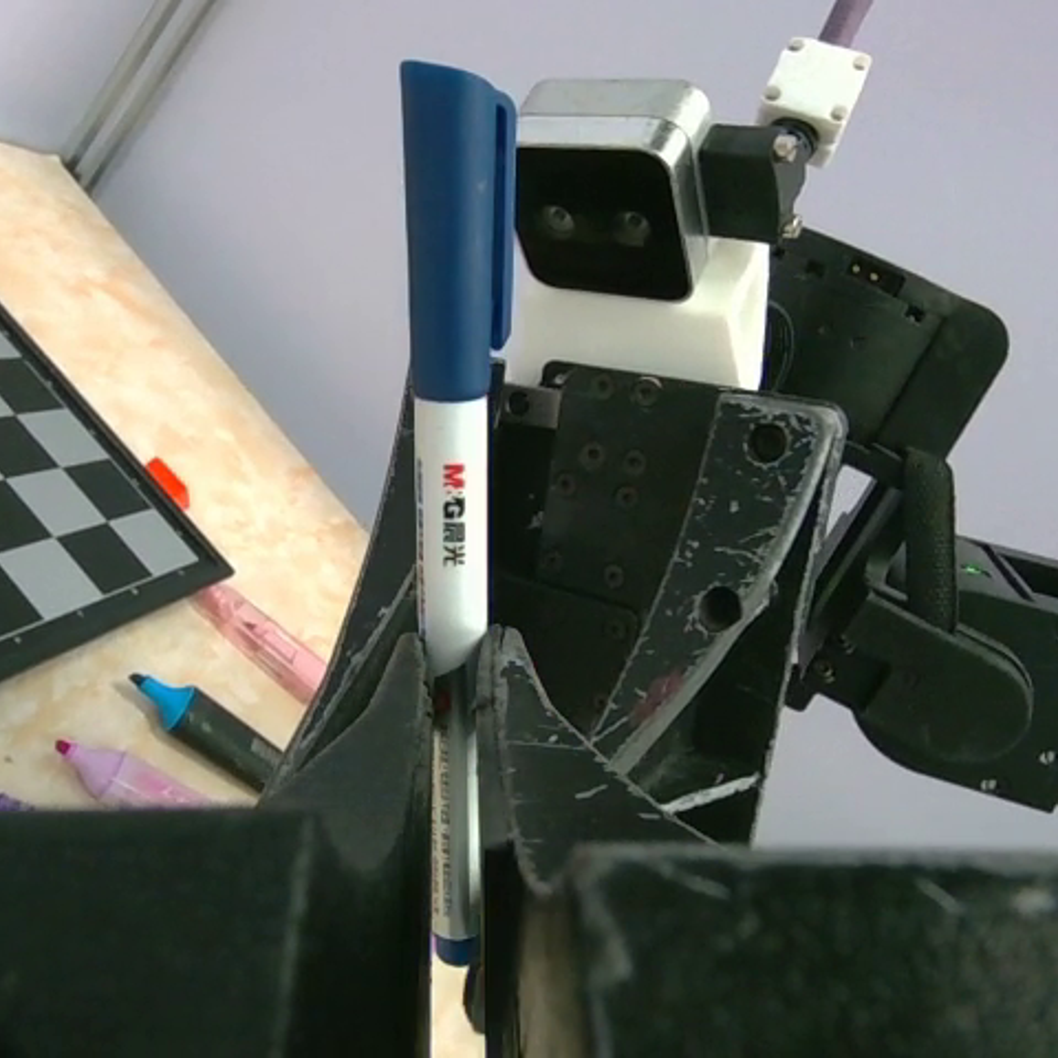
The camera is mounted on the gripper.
1. Along the viewing direction, how far away is the blue cap seen at <459, 115>?
A) 25 mm
B) 54 mm
C) 12 mm
D) 115 mm
D)
2. Judging by the image, how wide do you think the blue cap seen at <459, 115> is? [mm]
14 mm
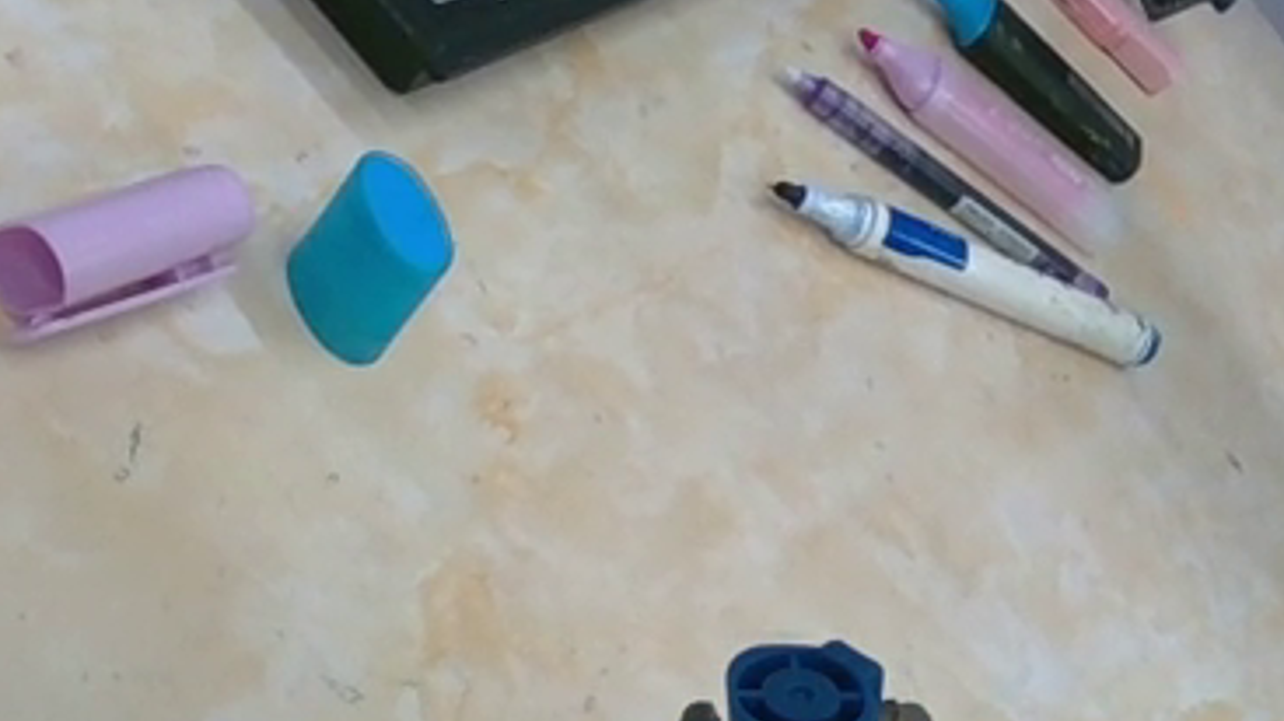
3. Along the viewing direction, how far away is the blue cap seen at <376, 246>?
A) 261 mm
B) 469 mm
A)
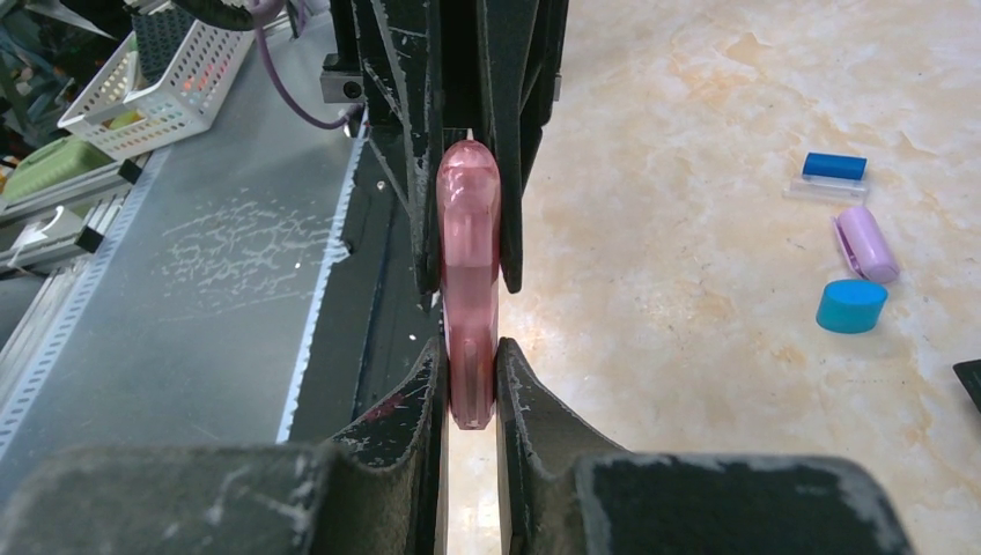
4. Along the viewing direction, how far away is the pink pen seen at <467, 178>?
A) 56 mm
B) 96 mm
B)
